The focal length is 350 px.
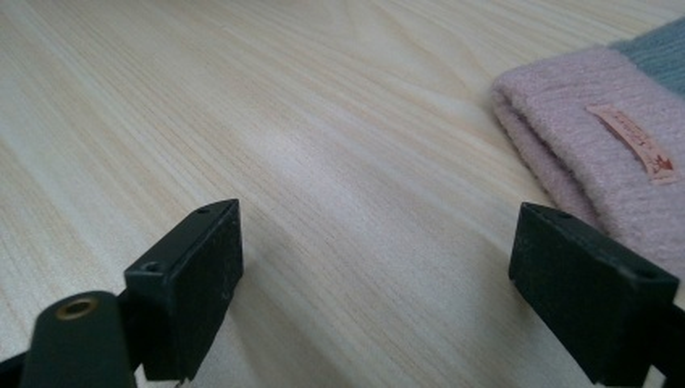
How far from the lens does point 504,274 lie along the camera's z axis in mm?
103

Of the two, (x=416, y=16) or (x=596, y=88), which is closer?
(x=596, y=88)

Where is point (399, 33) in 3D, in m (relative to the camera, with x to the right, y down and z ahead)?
(0.026, -0.071, 0.155)

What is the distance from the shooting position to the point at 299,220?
112 mm

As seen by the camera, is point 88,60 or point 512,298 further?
point 88,60

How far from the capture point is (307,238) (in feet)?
0.356

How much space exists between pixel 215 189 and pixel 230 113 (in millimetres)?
33

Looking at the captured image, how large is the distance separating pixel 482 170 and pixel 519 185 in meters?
0.013

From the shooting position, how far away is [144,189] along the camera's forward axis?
0.117 metres

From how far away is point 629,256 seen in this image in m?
0.063

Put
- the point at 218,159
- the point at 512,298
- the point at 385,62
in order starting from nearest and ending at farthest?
the point at 512,298 → the point at 218,159 → the point at 385,62

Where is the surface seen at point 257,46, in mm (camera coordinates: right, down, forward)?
(-36, -64, 151)

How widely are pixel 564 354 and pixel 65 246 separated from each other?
14.8 cm

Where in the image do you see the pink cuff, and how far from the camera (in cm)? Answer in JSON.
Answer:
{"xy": [596, 152], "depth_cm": 10.2}

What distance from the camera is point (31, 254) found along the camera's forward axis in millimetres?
106

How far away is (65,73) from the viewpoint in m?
0.144

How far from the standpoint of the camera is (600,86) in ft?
0.384

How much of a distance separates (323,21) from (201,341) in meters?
0.142
